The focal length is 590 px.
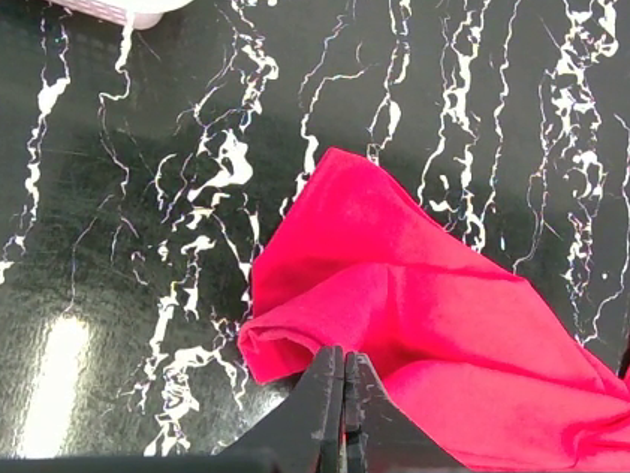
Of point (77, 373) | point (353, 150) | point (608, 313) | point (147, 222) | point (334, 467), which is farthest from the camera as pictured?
point (608, 313)

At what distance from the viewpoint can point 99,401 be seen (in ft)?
1.24

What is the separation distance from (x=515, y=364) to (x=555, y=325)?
48 millimetres

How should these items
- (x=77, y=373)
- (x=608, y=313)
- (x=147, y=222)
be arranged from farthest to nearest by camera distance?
1. (x=608, y=313)
2. (x=147, y=222)
3. (x=77, y=373)

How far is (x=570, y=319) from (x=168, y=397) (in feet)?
1.06

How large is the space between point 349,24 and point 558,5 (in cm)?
19.9

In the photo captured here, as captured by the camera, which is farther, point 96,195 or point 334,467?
point 96,195

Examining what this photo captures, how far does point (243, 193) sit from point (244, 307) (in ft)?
0.27

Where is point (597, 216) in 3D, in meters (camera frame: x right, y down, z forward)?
(0.245, -0.018, 0.492)

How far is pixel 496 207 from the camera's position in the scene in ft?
1.54

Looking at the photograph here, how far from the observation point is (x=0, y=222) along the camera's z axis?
38.4cm

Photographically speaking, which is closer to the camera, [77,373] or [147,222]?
[77,373]

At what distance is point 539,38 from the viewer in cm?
50.5

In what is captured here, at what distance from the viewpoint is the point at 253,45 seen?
1.453 feet

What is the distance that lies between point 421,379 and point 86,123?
28.7 cm

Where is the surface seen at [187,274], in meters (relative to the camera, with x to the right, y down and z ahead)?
(-0.087, 0.027, 0.405)

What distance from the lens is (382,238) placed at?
1.401 ft

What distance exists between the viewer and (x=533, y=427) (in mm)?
420

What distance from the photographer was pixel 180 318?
399mm

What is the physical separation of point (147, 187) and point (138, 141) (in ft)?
0.11

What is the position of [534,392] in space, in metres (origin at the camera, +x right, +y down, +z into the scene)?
(0.168, 0.119, 0.426)

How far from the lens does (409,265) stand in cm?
43.1
